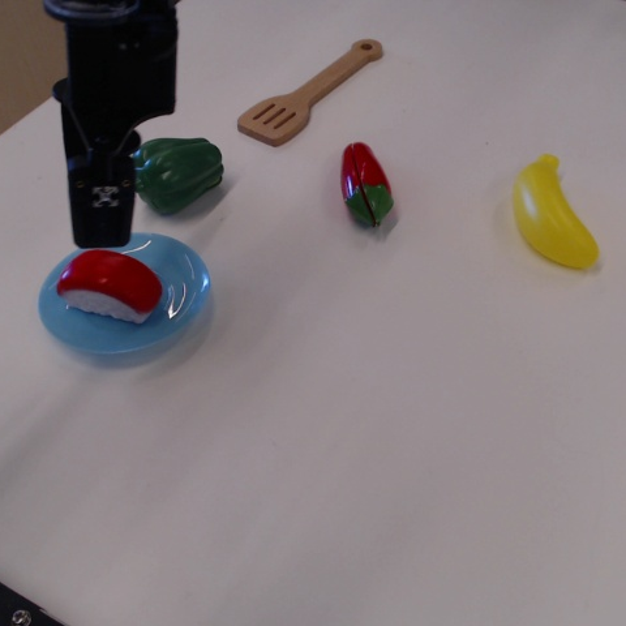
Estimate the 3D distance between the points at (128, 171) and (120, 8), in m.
0.067
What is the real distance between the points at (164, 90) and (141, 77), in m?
0.012
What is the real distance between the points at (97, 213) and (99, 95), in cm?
5.4
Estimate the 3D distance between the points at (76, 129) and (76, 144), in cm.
0.8
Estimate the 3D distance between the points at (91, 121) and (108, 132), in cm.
1.1
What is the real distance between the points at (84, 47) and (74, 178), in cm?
5.5
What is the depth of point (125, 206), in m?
0.362
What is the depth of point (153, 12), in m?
0.336
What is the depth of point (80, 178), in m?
0.344
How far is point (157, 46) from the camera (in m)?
0.343
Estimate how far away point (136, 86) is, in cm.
35.3
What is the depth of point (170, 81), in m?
0.356
